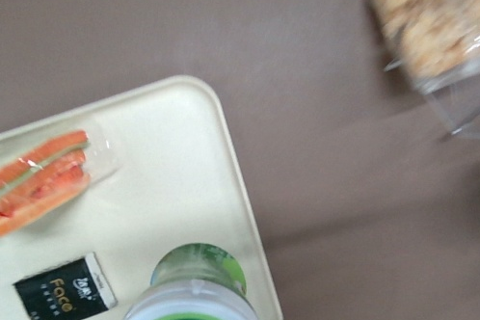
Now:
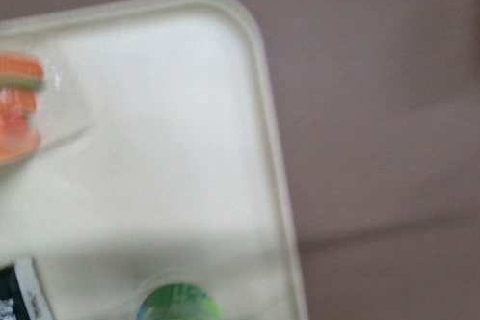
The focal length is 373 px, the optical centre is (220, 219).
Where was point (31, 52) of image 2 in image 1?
[79, 128]
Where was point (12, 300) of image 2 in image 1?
[86, 278]
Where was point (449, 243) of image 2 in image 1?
[370, 218]
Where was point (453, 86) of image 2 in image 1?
[359, 110]
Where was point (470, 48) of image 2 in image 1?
[368, 82]
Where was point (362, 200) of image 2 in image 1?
[303, 194]
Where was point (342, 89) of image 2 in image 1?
[280, 122]
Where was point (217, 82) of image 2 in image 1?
[195, 129]
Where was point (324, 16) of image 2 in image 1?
[261, 76]
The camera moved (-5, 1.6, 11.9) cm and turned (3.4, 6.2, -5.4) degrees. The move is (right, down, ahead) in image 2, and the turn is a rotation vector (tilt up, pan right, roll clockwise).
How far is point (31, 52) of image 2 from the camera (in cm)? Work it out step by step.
Same point in image 1: (79, 128)
Lens distortion: small
Without the rotation = (79, 128) rotated by (-3.4, -6.2, 5.4) degrees = (42, 132)
Shift in y = 132 − 52 = 80 px
Pixels from centre = 132 − 219 = -87 px
Depth = (focal length × move down − pixels from centre × move ahead) ÷ shift = (373 × 1.6 − (-87) × 11.9) ÷ 80 = (596.8 − (-1035.3)) ÷ 80 = 1632.1 ÷ 80 = 20.4 cm
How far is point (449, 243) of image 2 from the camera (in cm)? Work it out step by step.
Same point in image 1: (370, 218)
Lens distortion: small
Without the rotation = (370, 218) rotated by (-3.4, -6.2, 5.4) degrees = (324, 252)
Shift in x = 324 − 449 = -125 px
Pixels from centre = 324 − 220 = 104 px
Depth = (focal length × move right − pixels from centre × move ahead) ÷ shift = (373 × (-5) − 104 × 11.9) ÷ (-125) = (-1865 − 1237.6) ÷ (-125) = -3102.6 ÷ (-125) = 24.8 cm
